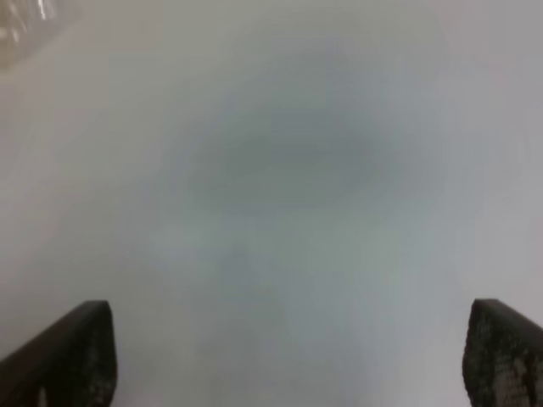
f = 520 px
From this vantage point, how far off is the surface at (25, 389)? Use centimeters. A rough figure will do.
It's about 9cm away.
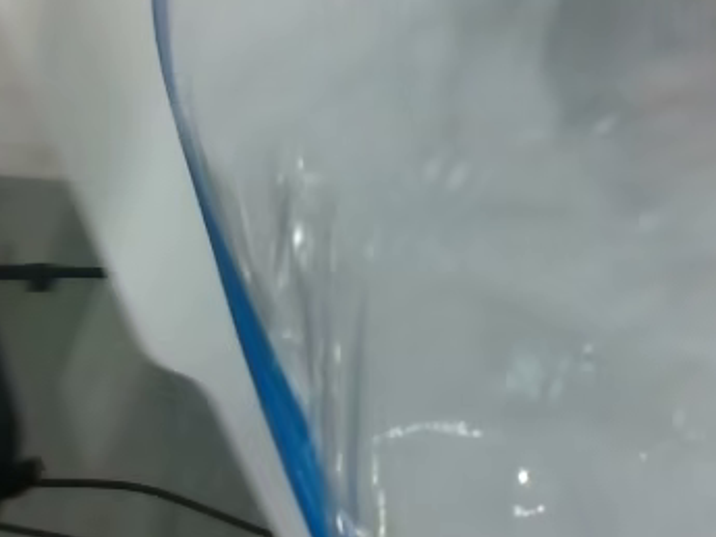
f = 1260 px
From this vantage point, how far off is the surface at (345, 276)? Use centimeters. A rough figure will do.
It's about 38cm away.
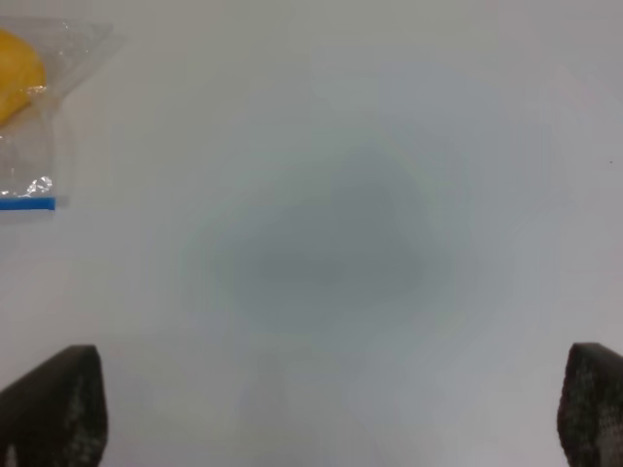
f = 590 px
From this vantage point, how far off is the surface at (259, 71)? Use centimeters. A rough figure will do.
It's about 50cm away.
